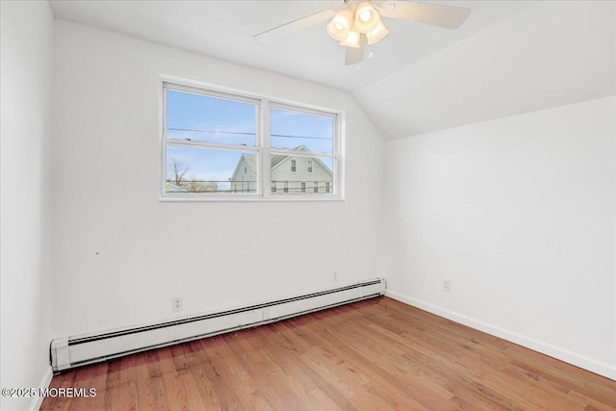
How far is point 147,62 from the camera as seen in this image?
2.40m

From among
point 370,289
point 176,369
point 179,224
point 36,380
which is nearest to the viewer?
point 36,380

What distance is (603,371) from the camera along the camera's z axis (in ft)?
7.01

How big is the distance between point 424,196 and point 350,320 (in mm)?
1648

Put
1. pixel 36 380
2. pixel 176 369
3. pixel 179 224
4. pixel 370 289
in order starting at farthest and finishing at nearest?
pixel 370 289 → pixel 179 224 → pixel 176 369 → pixel 36 380

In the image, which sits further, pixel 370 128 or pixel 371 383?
pixel 370 128

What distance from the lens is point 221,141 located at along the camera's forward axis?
2.85 m

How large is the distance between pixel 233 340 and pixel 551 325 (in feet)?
8.88

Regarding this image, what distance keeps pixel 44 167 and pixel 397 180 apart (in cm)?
343

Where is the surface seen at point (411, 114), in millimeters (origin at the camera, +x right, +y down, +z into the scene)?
(1164, -1029, 3287)

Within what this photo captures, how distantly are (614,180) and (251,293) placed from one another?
3.09m

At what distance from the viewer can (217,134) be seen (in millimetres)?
2840

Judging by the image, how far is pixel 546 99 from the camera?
94.0 inches

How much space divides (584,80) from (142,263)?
12.0ft

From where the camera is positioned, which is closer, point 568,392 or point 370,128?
point 568,392

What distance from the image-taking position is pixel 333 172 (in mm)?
3637

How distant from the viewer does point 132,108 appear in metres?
2.35

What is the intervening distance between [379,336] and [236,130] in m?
2.44

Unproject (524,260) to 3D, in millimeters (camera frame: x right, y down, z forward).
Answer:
(1923, 488, 2600)

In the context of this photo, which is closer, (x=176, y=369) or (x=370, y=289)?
(x=176, y=369)

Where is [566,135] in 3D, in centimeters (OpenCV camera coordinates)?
(208, -57, 235)

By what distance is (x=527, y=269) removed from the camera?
2.57 metres

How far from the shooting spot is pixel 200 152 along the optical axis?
2770 mm
